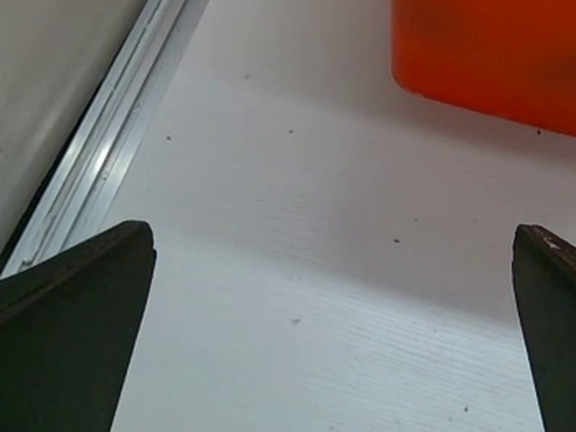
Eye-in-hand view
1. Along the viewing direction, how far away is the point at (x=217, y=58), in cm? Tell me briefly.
The point at (x=217, y=58) sits about 52.5 cm away.
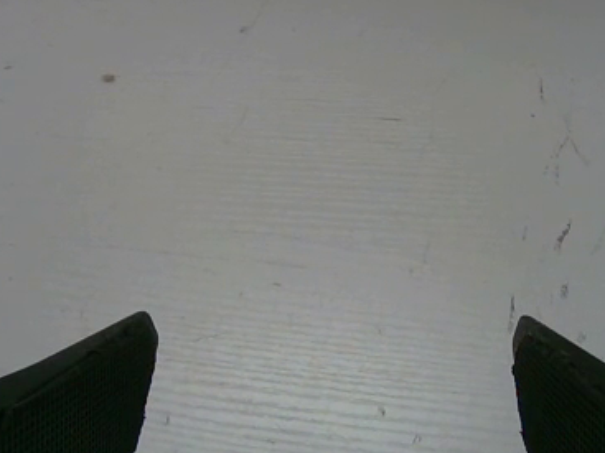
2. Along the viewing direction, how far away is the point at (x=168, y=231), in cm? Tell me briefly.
The point at (x=168, y=231) sits about 28.9 cm away.
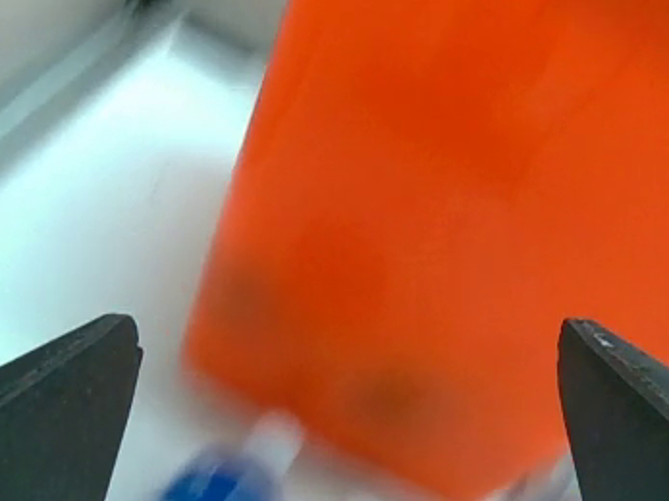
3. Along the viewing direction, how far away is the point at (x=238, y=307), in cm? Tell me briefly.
The point at (x=238, y=307) sits about 43.1 cm away.
